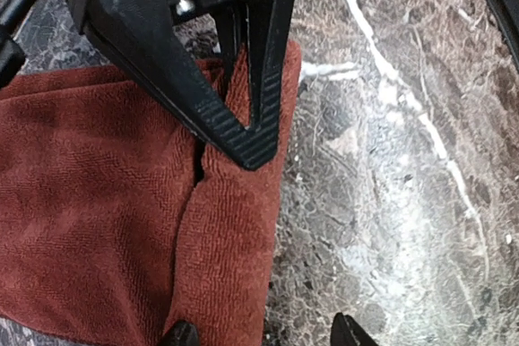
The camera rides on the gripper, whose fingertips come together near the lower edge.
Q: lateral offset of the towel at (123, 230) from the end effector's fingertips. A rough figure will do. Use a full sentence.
With respect to the gripper tips, the lateral displacement of the towel at (123, 230) is 64 millimeters to the left.
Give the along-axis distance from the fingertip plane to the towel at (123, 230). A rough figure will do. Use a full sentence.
Along the gripper's pointing direction, the towel at (123, 230) lies ahead of the fingertips by 43 millimeters.
